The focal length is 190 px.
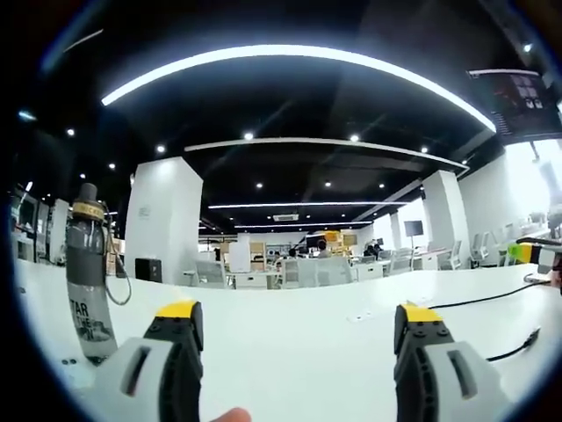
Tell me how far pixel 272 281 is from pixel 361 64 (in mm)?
2768

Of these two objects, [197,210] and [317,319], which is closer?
[317,319]

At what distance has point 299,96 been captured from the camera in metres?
2.187

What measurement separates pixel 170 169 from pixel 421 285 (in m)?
3.264

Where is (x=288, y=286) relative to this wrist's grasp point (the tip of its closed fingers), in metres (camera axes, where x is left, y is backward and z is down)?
(0.079, -2.032, 0.808)

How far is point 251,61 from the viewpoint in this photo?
1.545m

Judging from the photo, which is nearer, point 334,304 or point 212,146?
point 334,304

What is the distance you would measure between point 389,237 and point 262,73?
641.0 centimetres

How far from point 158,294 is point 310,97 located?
2.700 m

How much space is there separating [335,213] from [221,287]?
182.40 inches

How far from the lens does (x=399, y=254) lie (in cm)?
237.9

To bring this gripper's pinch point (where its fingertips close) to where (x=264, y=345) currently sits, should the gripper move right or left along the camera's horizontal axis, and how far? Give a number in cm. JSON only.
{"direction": "left", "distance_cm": 5.5}

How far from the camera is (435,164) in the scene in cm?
346.0

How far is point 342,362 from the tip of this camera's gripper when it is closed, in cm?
20.3

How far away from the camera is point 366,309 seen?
45.8cm

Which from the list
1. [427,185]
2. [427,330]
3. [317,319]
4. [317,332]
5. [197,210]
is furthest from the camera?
[427,185]

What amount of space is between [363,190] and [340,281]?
4.337 metres

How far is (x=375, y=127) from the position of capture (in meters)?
2.739

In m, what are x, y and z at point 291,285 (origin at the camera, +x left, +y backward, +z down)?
(0.050, -2.159, 0.848)

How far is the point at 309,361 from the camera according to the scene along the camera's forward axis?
22.1 cm

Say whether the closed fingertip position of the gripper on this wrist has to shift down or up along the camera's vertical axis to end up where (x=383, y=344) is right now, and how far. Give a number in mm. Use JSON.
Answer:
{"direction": "down", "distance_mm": 174}

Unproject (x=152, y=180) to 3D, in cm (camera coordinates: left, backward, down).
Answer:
(233.3, -231.4, -57.7)

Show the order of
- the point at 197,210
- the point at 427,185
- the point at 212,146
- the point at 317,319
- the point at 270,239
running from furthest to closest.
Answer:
1. the point at 270,239
2. the point at 427,185
3. the point at 197,210
4. the point at 212,146
5. the point at 317,319

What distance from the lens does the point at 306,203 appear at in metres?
5.532

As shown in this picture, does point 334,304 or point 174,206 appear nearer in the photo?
point 334,304

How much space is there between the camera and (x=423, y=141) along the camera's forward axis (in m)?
2.863

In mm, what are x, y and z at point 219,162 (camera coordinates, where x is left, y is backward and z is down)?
(1605, -3555, -1134)
